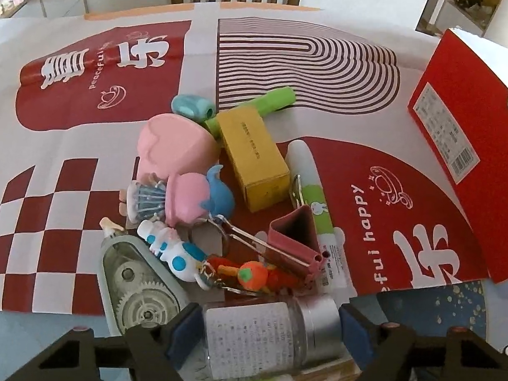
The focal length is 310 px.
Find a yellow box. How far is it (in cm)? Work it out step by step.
Position in the image: (260, 168)
Endpoints: (232, 164), (276, 147)
Apparent size = √((276 − 232)² + (164 − 147)²) = 47 px
True size ≈ 3.2 cm
Depth = focal length × true size ÷ apparent size = 310 × 3.2 ÷ 47 = 21.1 cm
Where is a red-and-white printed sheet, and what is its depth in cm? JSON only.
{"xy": [50, 105], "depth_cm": 24.9}
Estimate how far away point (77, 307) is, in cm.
16.8
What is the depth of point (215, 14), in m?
0.359
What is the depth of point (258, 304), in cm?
14.5
